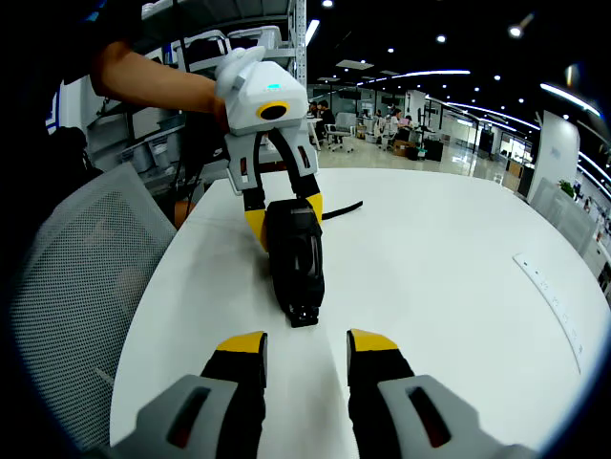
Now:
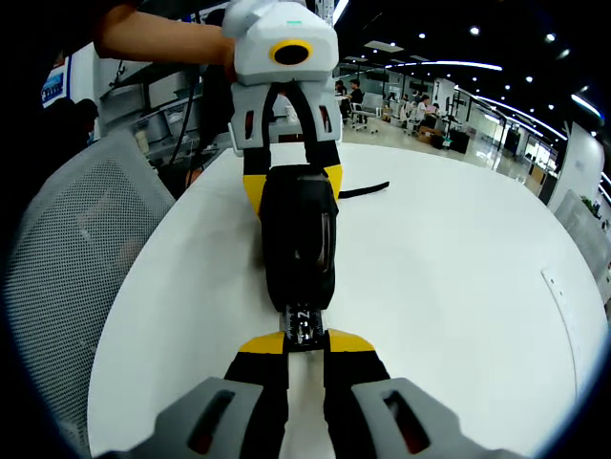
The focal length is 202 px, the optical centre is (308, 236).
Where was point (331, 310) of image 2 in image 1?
[324, 307]
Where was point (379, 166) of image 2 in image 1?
[357, 186]
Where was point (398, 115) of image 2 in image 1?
[372, 131]
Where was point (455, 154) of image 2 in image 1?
[431, 163]
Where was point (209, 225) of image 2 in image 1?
[212, 249]
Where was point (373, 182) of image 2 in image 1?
[352, 201]
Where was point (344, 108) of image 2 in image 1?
[319, 130]
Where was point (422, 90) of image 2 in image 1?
[394, 103]
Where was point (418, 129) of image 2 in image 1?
[393, 143]
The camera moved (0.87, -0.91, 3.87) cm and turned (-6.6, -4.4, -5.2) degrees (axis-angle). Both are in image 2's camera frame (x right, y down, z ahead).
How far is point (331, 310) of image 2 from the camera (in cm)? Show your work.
Match in image 1: (324, 307)
Lens distortion: small
Corrected for the turn = (324, 307) rotated by (6.6, 4.4, 5.2) degrees = (334, 284)
Parallax in y = 284 - 310 = -26 px
Pixels from centre = 284 - 236 = 48 px
Depth = (focal length * move down - pixels from centre * move ahead) / parallax = (202 * (-0.91) - 48 * 3.87) / (-26) = (-183.82 - 185.76) / (-26) = -369.58 / (-26) = 14.2 cm
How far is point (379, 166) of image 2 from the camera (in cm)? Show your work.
Match in image 1: (357, 186)
Lens distortion: too large to triangulate
Estimated depth: about 35.8 cm
